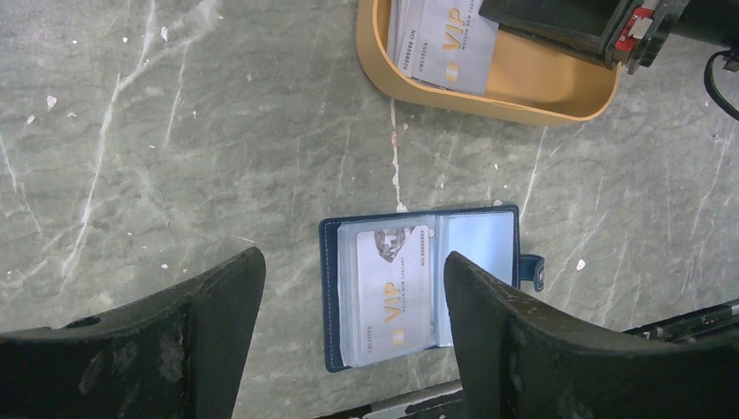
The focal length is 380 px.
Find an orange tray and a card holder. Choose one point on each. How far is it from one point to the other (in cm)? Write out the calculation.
Orange tray: pixel (547, 89), depth: about 29.6 cm
Card holder: pixel (386, 248), depth: about 24.8 cm
Offset across the image: about 17.8 cm
Depth offset = 29.6 - 24.8 = 4.8 cm
Straight-line distance = sqrt(offset across the image^2 + depth offset^2) = sqrt(17.8^2 + 4.8^2) = 18.4 cm
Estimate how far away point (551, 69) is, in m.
0.296
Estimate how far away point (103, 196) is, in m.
0.203
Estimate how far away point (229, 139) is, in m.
0.223
